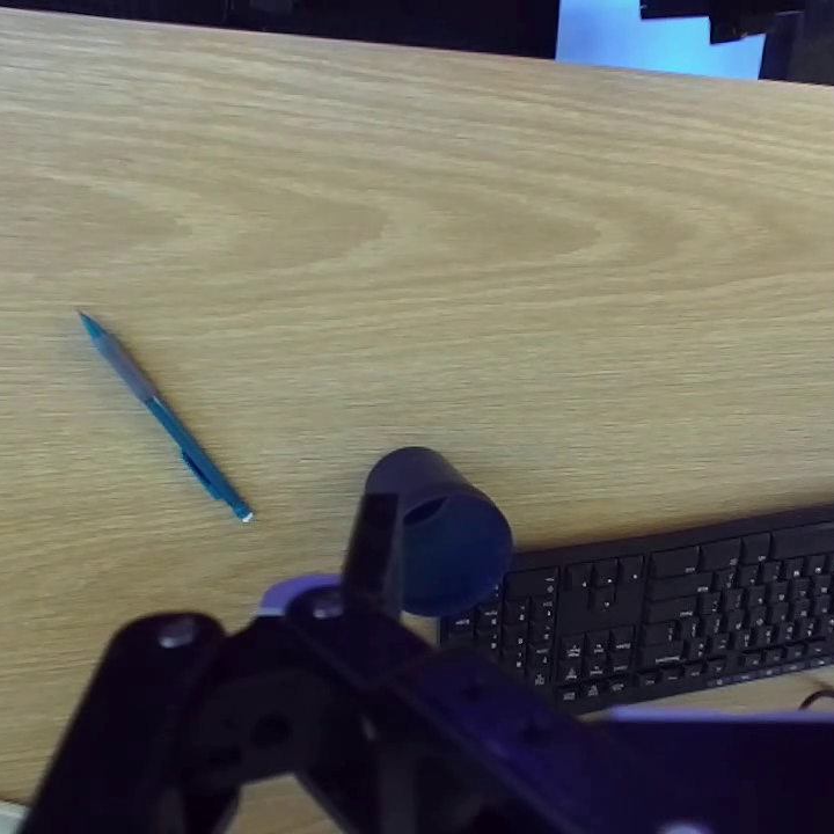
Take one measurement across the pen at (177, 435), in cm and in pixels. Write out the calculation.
Actual size ≈ 14.4 cm
Opposite edges: (80, 311), (246, 522)
Size in the image = sqrt((246 - 80)^2 + (522 - 311)^2) = 268 px
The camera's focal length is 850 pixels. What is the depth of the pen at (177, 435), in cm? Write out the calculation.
Depth = focal length * actual size / size in the image = 850 * 14.4 / 268 = 45.7 cm
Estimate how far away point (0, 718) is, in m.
0.500
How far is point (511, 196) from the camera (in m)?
0.462
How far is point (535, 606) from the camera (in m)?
0.547
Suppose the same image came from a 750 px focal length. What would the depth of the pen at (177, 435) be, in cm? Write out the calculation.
Depth = focal length * actual size / size in the image = 750 * 14.4 / 268 = 40.3 cm
